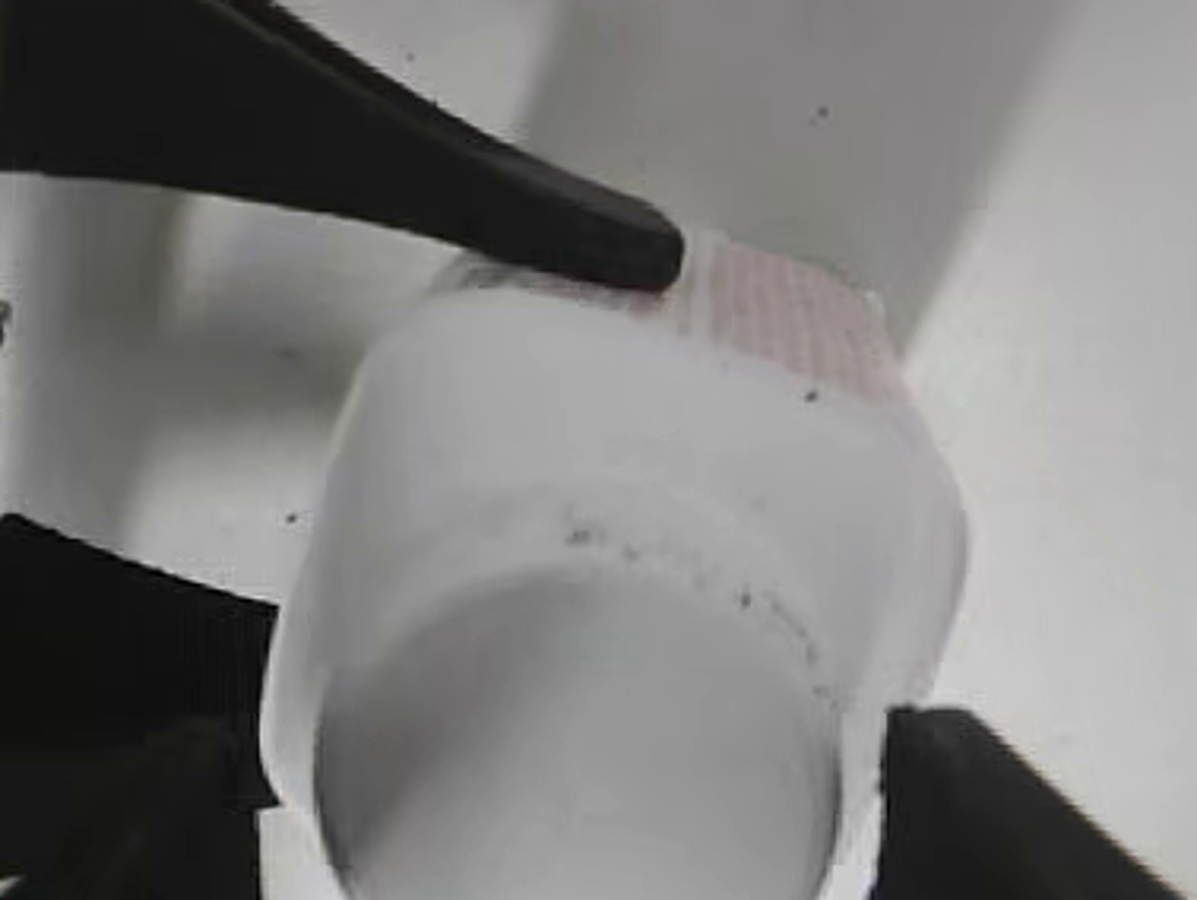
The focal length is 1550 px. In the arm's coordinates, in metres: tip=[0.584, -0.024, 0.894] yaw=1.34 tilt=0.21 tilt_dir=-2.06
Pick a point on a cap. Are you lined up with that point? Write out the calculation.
Cap: pixel (574, 793)
Where the gripper would land: (572, 829)
Error right in the picture: about 0.002 m
Error up in the picture: about 0.009 m
Picture right, in the arm's axes = (cos(yaw), sin(yaw)) = (cos(1.34), sin(1.34)) = (0.229, 0.973)
Picture up, in the arm's axes = (-sin(yaw), cos(yaw)) = (-0.973, 0.229)
Move = error right * picture right + error up * picture up = 0.002 * (0.229, 0.973) + 0.009 * (-0.973, 0.229) = (-0.008, 0.004) m
New position = tip + move = (0.584, -0.024) + (-0.008, 0.004) = (0.576, -0.020) m
Distance to move = sqrt((-0.008)^2 + 0.004^2) = 0.009 m
Lined up (within 0.02 m)? 0.009 < 0.02, so yes
